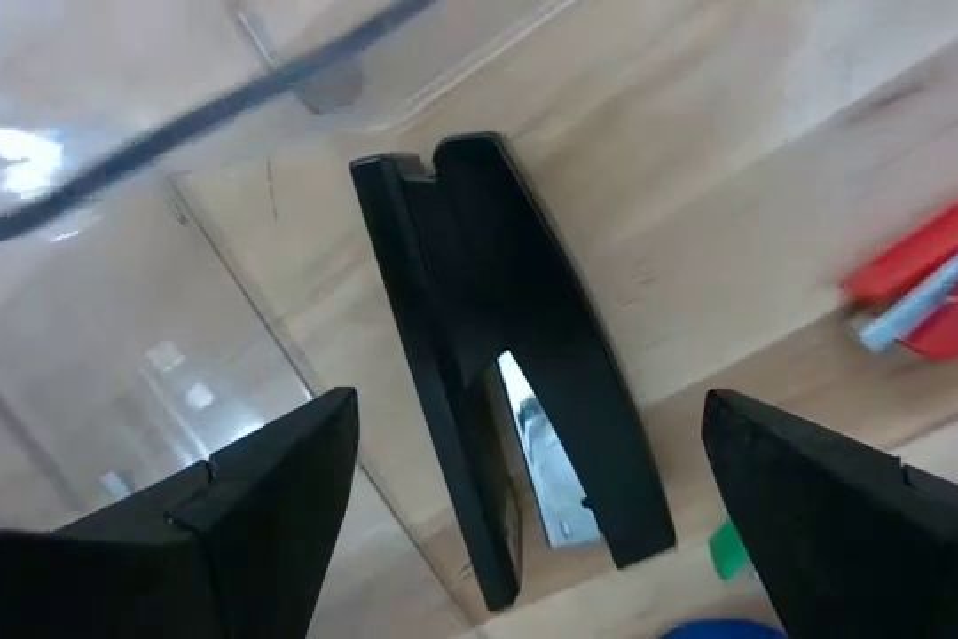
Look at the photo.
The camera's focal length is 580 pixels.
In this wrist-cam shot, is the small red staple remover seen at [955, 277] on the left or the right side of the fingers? right
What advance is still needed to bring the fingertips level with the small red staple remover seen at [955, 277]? Around 3 centimetres forward.
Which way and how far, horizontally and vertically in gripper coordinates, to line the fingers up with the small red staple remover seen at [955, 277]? Go 10 centimetres right and 2 centimetres up.
